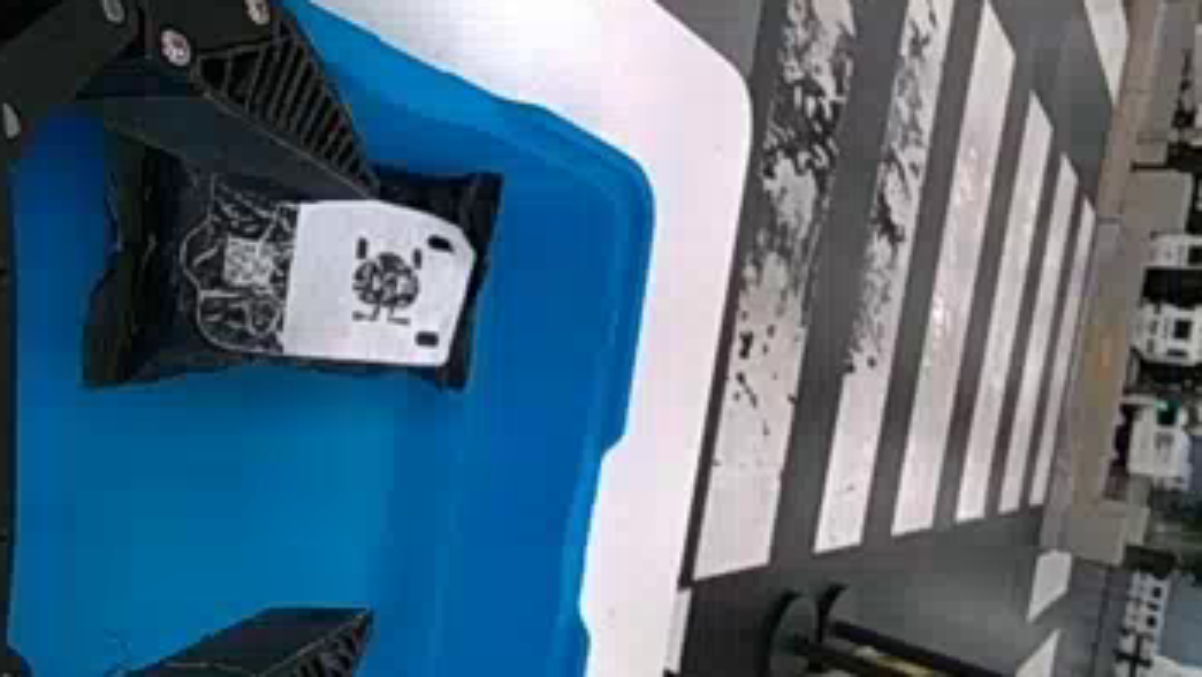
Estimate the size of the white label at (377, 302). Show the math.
Real size ≈ 5.4 cm
Endpoints: (369, 362), (391, 205)
Size in the image = √((391 - 369)² + (362 - 205)²) = 159 px
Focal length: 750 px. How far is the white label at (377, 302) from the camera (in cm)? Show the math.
Depth = focal length · real size / size in the image = 750 · 5.4 / 159 = 25.5 cm
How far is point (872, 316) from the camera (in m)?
2.587
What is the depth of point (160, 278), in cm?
21.7
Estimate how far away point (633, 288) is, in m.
0.317
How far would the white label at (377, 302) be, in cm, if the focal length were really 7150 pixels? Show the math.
Depth = focal length · real size / size in the image = 7150 · 5.4 / 159 = 242.8 cm
